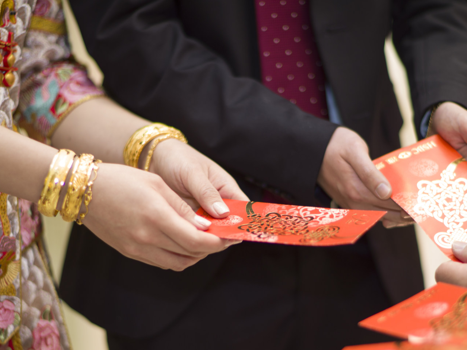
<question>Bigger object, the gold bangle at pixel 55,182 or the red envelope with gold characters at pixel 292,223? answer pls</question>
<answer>the red envelope with gold characters</answer>
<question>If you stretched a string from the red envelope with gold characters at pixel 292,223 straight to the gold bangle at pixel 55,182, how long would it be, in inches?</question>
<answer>8.3 inches</answer>
